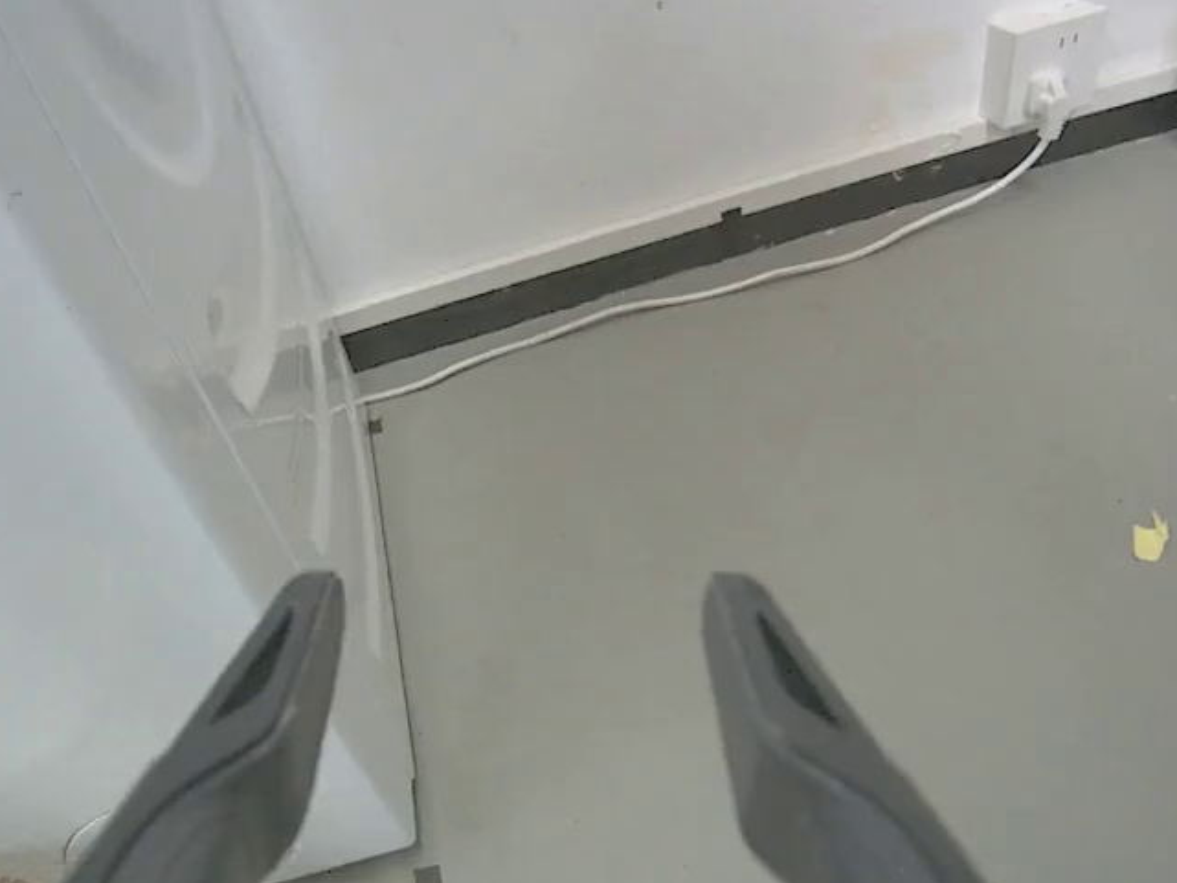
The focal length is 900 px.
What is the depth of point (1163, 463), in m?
0.608
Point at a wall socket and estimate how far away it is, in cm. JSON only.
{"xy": [1058, 35], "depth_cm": 76.3}
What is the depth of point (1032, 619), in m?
0.554
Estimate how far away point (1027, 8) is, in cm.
77.4
